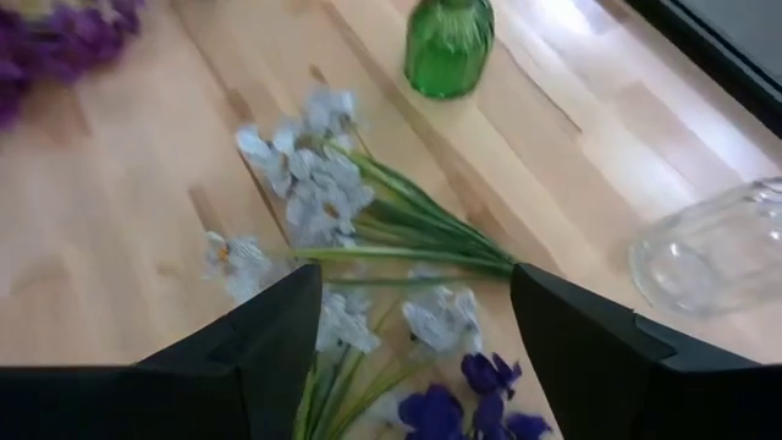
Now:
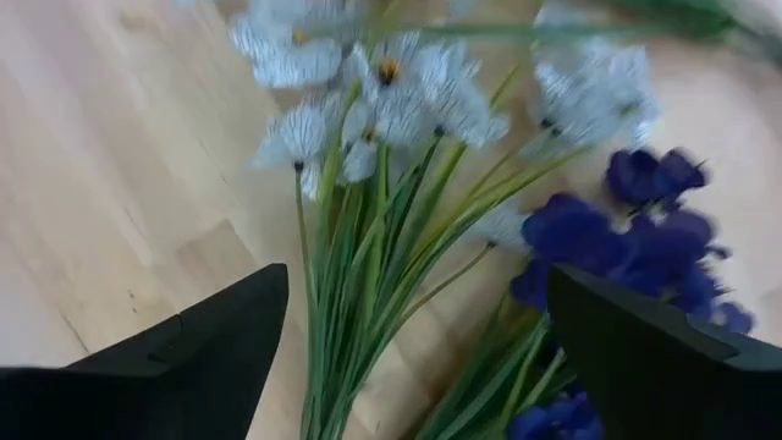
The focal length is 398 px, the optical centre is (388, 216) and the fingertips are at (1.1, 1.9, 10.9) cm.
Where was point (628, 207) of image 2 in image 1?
[476, 394]
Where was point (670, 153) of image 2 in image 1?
[493, 355]
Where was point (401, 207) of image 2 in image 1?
[323, 394]
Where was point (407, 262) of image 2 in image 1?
[324, 435]
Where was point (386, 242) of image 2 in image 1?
[309, 421]
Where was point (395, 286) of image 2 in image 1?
out of view
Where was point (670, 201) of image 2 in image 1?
[503, 388]
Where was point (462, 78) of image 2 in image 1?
[358, 311]
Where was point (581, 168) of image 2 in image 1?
[445, 365]
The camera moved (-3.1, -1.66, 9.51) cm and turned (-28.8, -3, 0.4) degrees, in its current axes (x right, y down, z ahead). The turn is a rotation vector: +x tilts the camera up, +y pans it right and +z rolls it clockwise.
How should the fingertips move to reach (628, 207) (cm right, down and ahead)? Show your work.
Same point in image 1: (476, 394)
Lens distortion: small
With the camera's turn undone = (476, 394) rotated by (28.8, 3, -0.4) degrees = (491, 183)
Shift in x = 491 - 628 = -137 px
Pixels from centre = 491 - 388 = 103 px
Depth = (focal length * move right - pixels from centre * move ahead) / shift = (398 * (-3.1) - 103 * 9.51) / (-137) = (-1233.8 - 979.53) / (-137) = -2213.33 / (-137) = 16.2 cm
Right of the camera = (x - centre x) * depth / focal length = (628 - 388) * 16.2 / 398 = 9.8 cm
Down from the camera = (y - centre y) * depth / focal length = (207 - 216) * 16.2 / 398 = -0.4 cm
Offset = (right, down, depth) - fingertips = (9.8, -0.4, 16.2) - (1.1, 1.9, 10.9) = (8.7, -2.3, 5.3) cm
Between the fingers? no
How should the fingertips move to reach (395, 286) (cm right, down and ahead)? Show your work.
Same point in image 1: out of view, so can't triangulate
Estimated depth ≈ 15.3 cm
Right of the camera = (x - centre x) * depth / focal length = (395 - 388) * 15.3 / 398 = 0.3 cm
Down from the camera = (y - centre y) * depth / focal length = (286 - 216) * 15.3 / 398 = 2.7 cm
Offset = (right, down, depth) - fingertips = (0.3, 2.7, 15.3) - (1.1, 1.9, 10.9) = (-0.8, 0.8, 4.4) cm
Between the fingers? no
